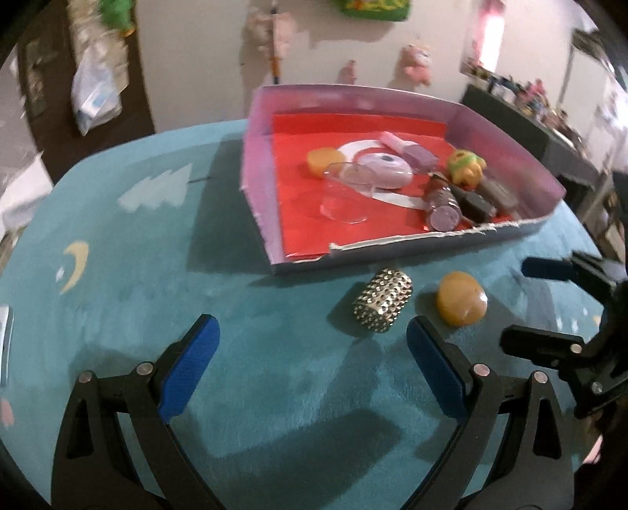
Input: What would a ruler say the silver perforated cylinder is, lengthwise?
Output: approximately 3.9 centimetres
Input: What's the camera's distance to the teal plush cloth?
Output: approximately 14.9 centimetres
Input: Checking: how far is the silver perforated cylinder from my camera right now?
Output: approximately 12.2 centimetres
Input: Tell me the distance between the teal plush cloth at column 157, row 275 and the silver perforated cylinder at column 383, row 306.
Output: approximately 15.2 centimetres
